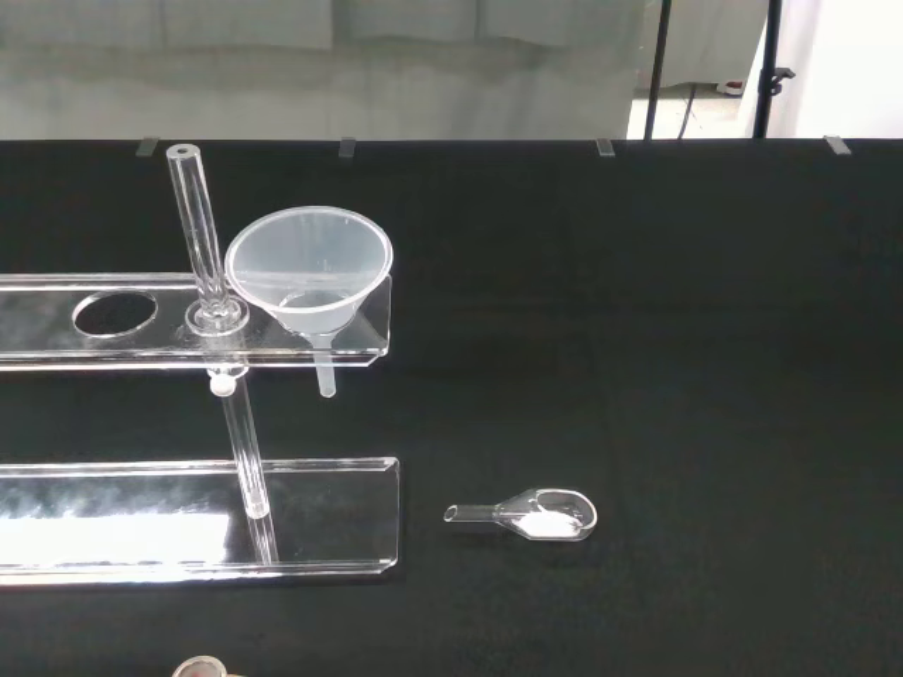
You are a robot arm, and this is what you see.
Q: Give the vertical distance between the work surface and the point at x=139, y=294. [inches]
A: approximately 7.1 inches
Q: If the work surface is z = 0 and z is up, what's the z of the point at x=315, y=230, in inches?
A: approximately 8.5 inches
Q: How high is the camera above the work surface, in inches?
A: approximately 19.5 inches
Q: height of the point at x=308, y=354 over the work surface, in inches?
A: approximately 7.2 inches
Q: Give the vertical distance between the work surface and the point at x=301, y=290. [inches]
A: approximately 7.4 inches
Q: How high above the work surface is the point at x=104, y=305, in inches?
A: approximately 7.1 inches
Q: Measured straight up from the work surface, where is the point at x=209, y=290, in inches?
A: approximately 7.9 inches
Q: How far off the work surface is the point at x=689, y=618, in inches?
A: approximately 0.0 inches
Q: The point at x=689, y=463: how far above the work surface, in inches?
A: approximately 0.0 inches
